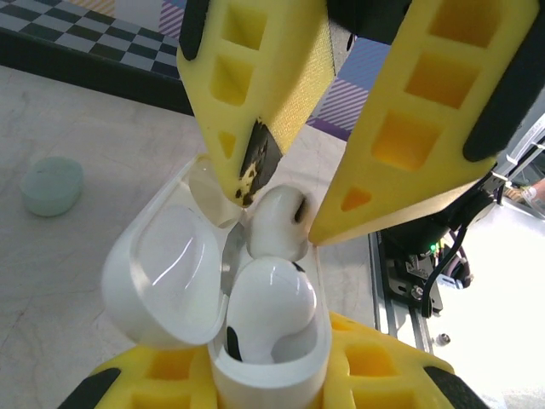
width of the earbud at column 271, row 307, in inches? ~0.5 inches
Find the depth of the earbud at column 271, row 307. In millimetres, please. ~54 millimetres
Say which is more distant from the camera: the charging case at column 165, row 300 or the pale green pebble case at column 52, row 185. The pale green pebble case
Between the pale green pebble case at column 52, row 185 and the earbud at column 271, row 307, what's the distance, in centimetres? ~29.8 centimetres
